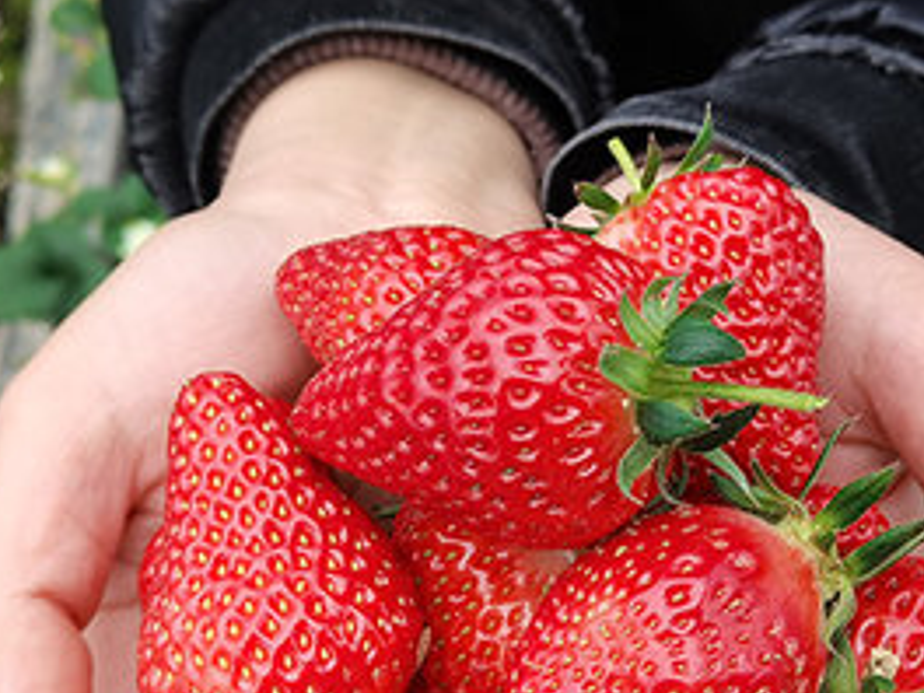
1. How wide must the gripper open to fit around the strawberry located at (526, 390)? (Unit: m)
0.048 m
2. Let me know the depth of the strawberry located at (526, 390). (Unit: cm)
39.9 cm
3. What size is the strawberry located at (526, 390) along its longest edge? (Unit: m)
0.080 m
